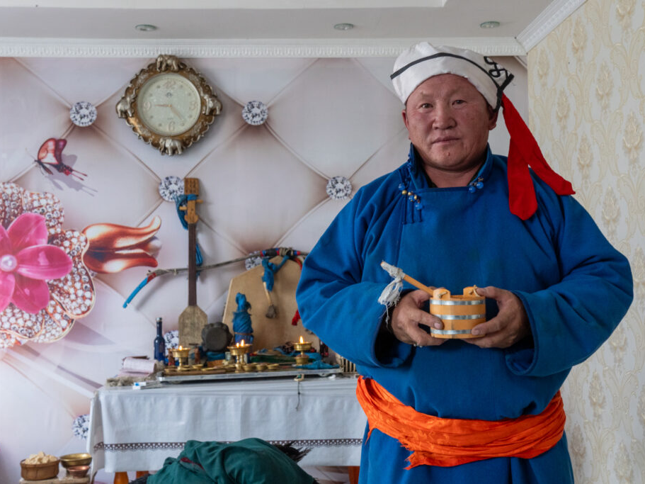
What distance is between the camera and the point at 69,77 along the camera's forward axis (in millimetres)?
3582

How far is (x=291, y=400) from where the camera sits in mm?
2861

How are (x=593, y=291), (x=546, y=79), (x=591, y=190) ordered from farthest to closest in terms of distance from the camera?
(x=546, y=79) > (x=591, y=190) > (x=593, y=291)

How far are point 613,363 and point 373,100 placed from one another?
1.82 meters

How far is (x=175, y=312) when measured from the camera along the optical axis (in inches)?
142

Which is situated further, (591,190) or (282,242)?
(282,242)

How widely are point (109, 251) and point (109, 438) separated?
1103 millimetres

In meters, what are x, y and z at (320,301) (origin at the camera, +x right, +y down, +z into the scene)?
(0.00, 0.12, 1.36)

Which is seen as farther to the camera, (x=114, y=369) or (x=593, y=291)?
(x=114, y=369)

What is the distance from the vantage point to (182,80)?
140 inches

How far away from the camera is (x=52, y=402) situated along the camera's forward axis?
11.7ft

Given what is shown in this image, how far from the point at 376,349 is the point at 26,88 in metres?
2.98

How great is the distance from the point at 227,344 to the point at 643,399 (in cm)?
181

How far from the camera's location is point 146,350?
3.58m

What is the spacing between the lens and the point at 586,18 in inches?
113

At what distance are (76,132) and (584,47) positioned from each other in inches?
98.8

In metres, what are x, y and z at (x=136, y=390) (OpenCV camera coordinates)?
(-0.78, 0.62, 2.88)

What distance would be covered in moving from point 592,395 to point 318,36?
2186mm

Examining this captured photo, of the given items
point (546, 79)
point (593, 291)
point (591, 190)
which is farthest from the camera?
point (546, 79)

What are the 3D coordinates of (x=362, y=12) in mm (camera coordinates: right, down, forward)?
(184, -1063, 3162)

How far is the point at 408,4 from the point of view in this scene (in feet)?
10.2

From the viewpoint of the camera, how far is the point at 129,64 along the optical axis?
3.61 m

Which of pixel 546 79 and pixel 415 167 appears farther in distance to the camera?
pixel 546 79
